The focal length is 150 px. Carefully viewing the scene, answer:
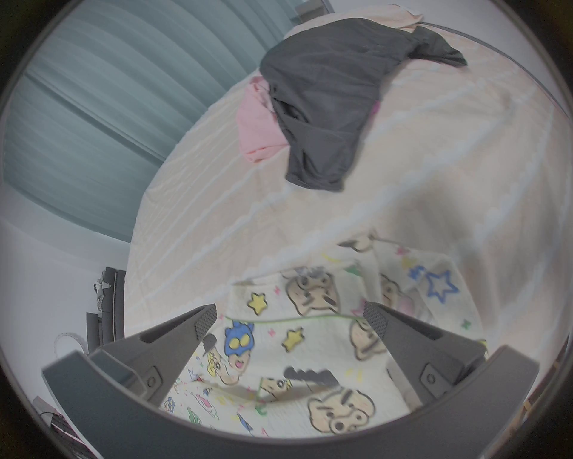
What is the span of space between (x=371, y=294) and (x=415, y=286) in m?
0.036

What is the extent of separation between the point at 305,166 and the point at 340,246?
101 mm

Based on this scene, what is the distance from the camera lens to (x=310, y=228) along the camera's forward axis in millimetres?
159

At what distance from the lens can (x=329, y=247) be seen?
14.1cm

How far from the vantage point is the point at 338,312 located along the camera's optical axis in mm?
109

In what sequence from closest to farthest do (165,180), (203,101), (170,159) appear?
(165,180), (170,159), (203,101)

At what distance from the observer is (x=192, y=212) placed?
312 millimetres

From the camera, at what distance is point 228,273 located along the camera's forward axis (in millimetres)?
197

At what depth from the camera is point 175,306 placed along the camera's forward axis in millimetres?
244

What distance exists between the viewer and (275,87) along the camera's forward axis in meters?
0.162

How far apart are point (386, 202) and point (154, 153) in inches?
67.63

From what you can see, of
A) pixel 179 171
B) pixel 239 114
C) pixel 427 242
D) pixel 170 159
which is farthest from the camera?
pixel 170 159

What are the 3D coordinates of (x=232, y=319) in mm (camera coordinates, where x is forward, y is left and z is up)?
(148, 56, -96)

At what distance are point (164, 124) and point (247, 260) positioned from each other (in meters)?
1.486

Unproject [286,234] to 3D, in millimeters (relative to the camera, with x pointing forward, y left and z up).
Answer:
(171, -1, -5)

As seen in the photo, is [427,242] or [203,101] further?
[203,101]

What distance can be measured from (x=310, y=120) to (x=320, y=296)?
0.178m

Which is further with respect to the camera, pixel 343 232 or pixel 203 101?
pixel 203 101

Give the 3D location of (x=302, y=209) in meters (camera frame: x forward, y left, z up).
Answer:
(0.171, -0.019, 0.023)

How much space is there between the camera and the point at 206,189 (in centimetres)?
31.2

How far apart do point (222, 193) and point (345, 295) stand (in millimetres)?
255

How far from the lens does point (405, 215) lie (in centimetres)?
11.4
